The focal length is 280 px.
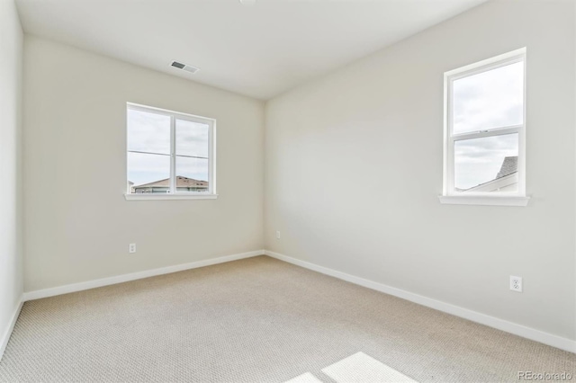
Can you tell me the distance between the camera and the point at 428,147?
2.70 m

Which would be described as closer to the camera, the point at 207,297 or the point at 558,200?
the point at 558,200

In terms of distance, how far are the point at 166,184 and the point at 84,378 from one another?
2.54 metres

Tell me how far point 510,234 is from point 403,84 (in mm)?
1724

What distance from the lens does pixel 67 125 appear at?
118 inches

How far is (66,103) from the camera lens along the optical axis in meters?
2.99

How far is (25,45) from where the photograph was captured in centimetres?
278

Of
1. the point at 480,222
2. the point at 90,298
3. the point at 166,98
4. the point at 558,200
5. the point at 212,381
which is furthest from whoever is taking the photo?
the point at 166,98

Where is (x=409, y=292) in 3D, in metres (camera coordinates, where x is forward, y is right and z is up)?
(2.84, 1.25, -1.05)

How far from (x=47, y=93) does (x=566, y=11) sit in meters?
4.59

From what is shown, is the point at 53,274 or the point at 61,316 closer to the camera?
the point at 61,316

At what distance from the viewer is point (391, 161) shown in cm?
299

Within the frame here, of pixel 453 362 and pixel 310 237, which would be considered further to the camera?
pixel 310 237

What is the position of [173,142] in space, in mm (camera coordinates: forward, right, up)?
(3863, -1611, 689)

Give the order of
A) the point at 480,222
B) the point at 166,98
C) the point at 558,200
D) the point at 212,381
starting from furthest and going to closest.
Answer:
1. the point at 166,98
2. the point at 480,222
3. the point at 558,200
4. the point at 212,381

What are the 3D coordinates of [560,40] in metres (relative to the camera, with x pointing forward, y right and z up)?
(1.97, 1.94, 1.08)

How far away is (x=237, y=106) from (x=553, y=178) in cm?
392

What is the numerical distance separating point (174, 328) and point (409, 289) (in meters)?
2.27

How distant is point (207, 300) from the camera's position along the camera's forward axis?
9.26 feet

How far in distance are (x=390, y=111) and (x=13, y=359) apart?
146 inches

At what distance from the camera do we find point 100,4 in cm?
236

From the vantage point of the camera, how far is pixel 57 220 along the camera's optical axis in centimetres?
295

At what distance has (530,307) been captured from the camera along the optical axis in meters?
2.10
